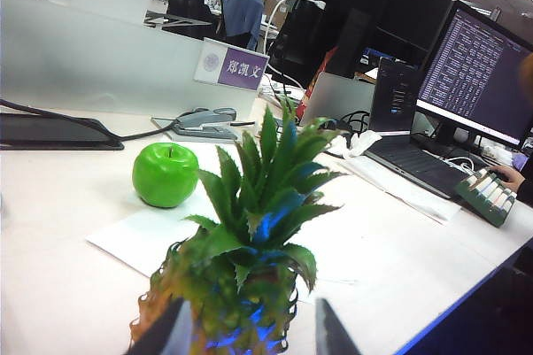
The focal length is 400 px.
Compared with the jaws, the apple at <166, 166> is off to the left.
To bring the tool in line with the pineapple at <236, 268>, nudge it left.
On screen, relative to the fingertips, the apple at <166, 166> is higher.
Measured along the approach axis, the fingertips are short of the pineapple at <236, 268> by 10.2 cm.
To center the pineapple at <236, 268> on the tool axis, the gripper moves 2.3 cm left and 9.5 cm down.
